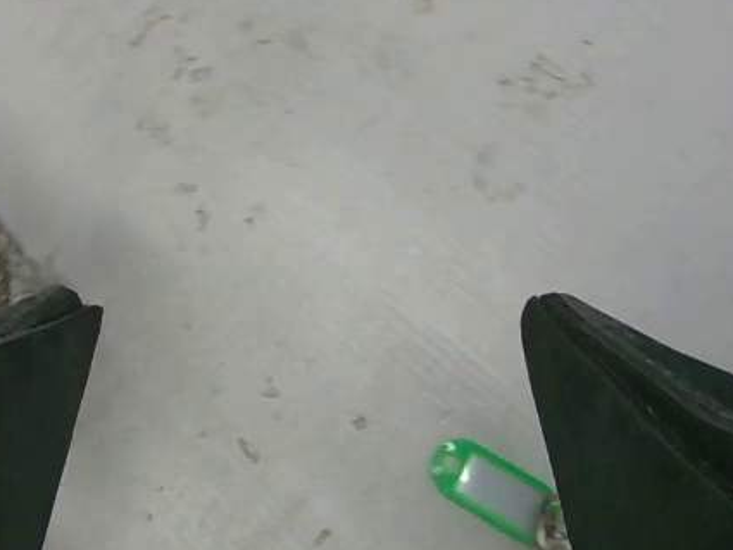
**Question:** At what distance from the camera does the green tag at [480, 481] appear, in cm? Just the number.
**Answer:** 27.2

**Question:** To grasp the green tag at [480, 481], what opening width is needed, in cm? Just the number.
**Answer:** 2.2

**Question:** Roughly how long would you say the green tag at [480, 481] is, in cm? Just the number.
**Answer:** 4.2

